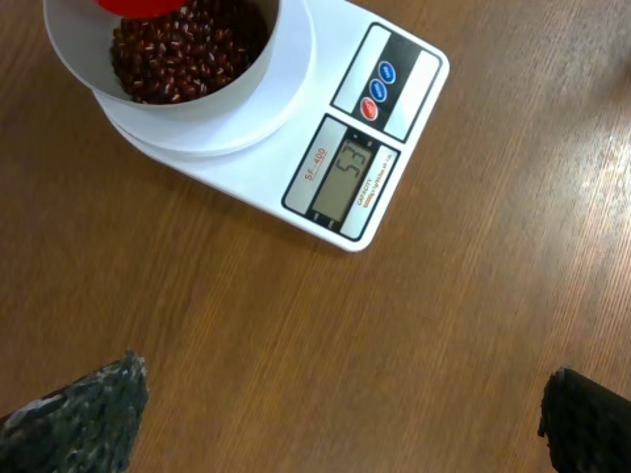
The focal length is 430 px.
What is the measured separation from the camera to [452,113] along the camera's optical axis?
11.69 inches

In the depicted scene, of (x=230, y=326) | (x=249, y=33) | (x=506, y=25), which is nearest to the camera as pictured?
(x=249, y=33)

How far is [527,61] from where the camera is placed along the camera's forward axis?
300mm

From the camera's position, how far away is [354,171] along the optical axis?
0.906ft

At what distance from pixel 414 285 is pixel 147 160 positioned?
20.1cm

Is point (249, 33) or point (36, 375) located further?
point (36, 375)

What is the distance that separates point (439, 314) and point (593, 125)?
0.584 ft

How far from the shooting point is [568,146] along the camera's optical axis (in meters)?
0.290

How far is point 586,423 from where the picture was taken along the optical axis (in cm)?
7.9

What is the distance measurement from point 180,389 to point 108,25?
0.227m

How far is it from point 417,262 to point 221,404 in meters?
0.156

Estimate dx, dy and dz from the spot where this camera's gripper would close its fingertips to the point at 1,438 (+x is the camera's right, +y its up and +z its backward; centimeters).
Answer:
(-5.1, 0.5, 3.1)

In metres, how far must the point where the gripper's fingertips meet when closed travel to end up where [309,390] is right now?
0.192

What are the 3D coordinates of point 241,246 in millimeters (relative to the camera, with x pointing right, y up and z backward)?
(-49, -7, -291)

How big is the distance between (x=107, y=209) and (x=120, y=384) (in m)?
0.239

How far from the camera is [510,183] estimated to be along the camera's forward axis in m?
0.288

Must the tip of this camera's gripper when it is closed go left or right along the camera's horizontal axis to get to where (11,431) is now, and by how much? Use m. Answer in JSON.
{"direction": "left", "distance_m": 0.052}

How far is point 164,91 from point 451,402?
0.852 ft

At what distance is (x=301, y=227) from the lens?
0.890 ft

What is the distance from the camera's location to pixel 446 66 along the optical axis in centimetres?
28.7

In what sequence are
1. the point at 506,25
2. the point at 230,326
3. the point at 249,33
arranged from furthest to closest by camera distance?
the point at 506,25 → the point at 230,326 → the point at 249,33

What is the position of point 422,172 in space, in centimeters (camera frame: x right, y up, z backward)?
(7.5, 4.4, -29.2)

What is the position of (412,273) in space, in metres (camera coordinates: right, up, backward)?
(0.065, -0.025, -0.283)

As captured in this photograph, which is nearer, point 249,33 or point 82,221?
point 249,33

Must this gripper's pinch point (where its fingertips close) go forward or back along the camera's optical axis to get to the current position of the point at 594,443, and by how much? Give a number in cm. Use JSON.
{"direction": "back", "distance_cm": 1.9}

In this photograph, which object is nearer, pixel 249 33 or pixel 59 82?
pixel 249 33

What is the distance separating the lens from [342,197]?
0.898 feet
